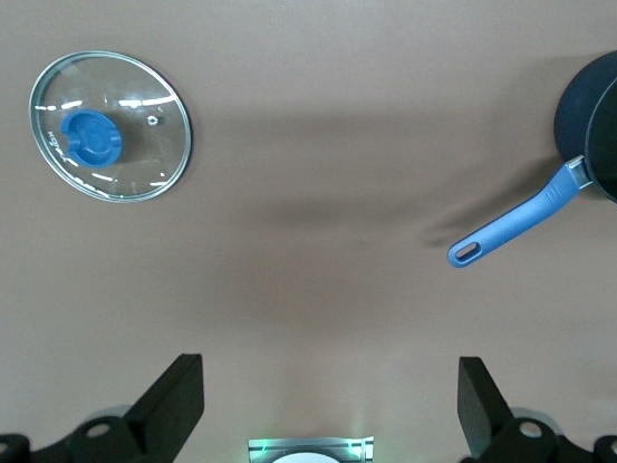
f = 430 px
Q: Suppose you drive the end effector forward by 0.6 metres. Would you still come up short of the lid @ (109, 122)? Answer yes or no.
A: No.
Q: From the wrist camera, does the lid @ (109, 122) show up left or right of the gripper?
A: Left.
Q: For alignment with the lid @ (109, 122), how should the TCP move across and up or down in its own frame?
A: 0.242 metres to the left and 0.117 metres up.
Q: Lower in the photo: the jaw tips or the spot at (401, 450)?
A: The spot at (401, 450).
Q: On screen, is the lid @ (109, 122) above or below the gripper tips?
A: Above.
